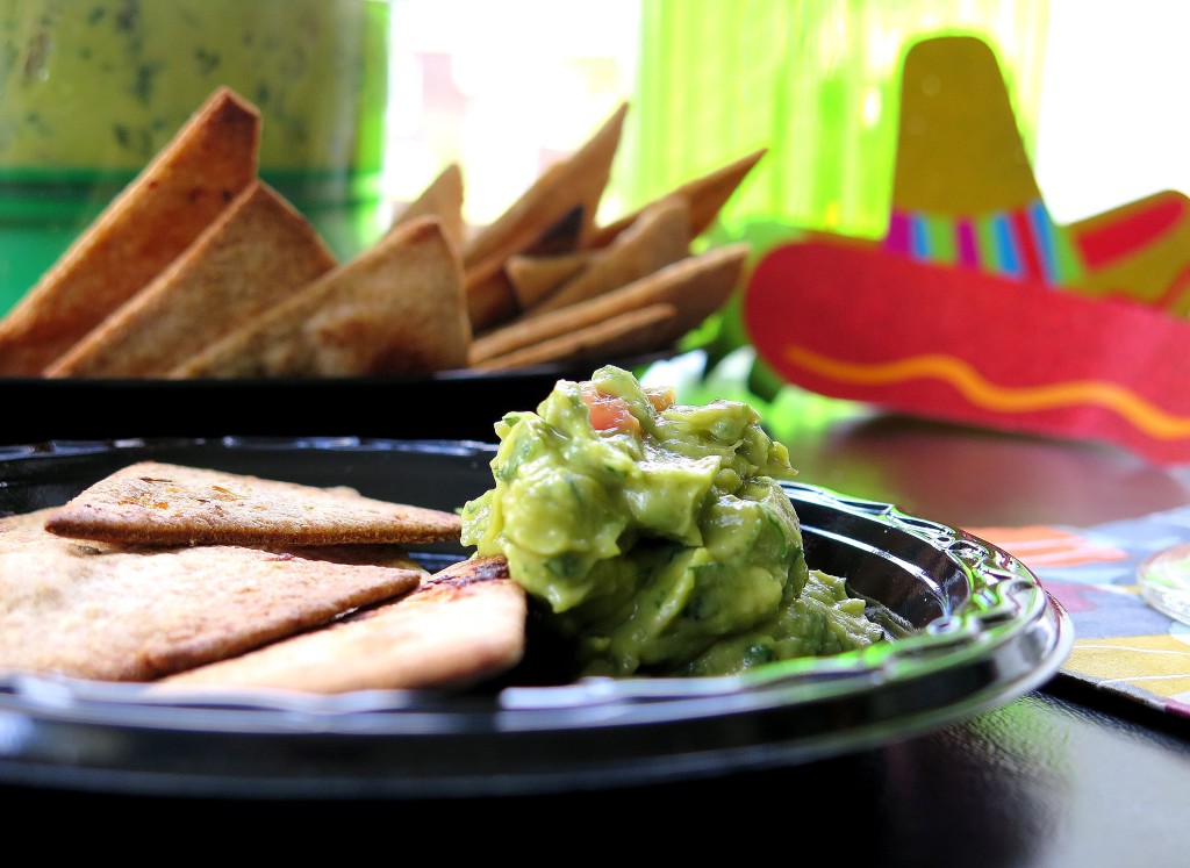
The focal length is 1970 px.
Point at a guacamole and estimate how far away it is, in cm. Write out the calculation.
Pixel: (659, 533)
Edges: (495, 427), (866, 644)
Span in pixels = sqrt((866 - 495)^2 + (644 - 427)^2) = 430 px
Actual span: about 6.7 cm
Distance from the camera = focal length * actual span / span in pixels = 1970 * 6.7 / 430 = 30.7 cm
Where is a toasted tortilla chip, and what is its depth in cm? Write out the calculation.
Pixel: (238, 511)
Edges: (59, 508), (459, 522)
Span in pixels = sqrt((459 - 59)^2 + (522 - 508)^2) = 400 px
Actual span: about 6.9 cm
Distance from the camera = focal length * actual span / span in pixels = 1970 * 6.9 / 400 = 34.0 cm
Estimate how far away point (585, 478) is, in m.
0.306
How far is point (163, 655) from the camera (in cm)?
27.2
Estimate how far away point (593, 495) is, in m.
0.305
